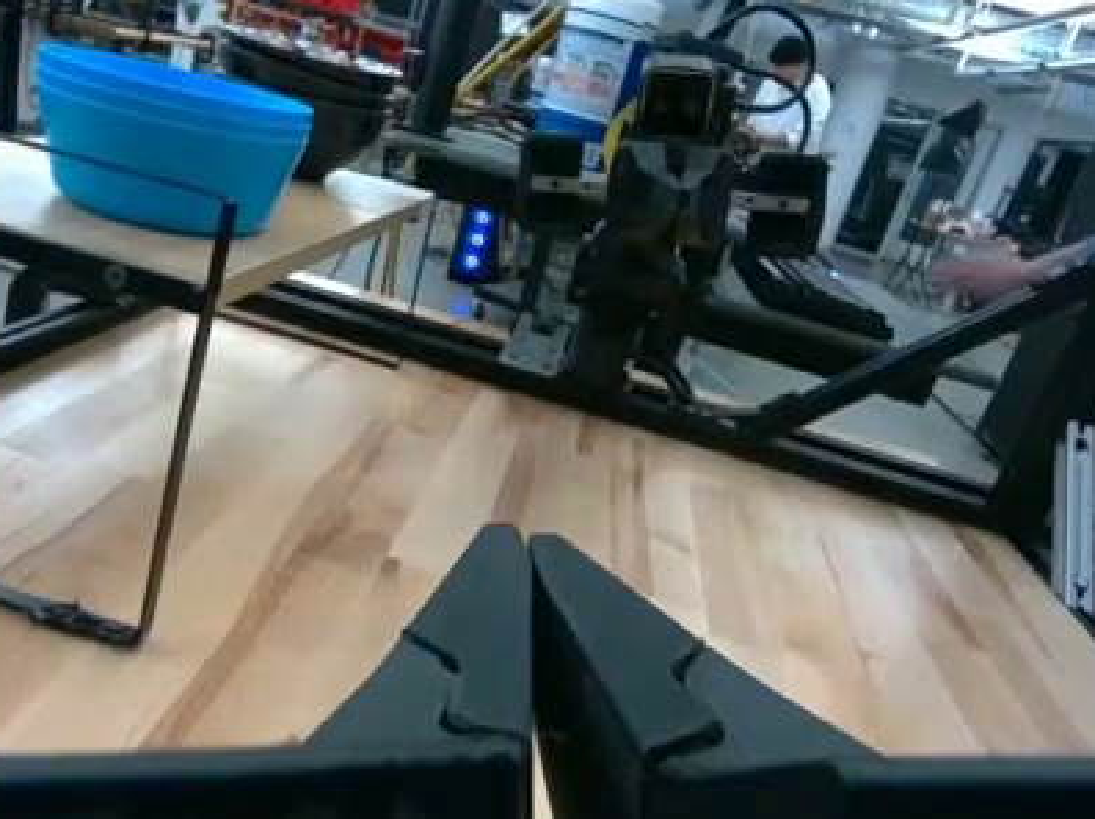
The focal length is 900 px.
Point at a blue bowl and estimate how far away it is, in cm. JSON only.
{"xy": [191, 97], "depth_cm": 36.6}
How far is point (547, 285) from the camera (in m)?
0.797
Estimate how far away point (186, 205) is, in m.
0.381
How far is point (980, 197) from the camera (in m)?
3.972
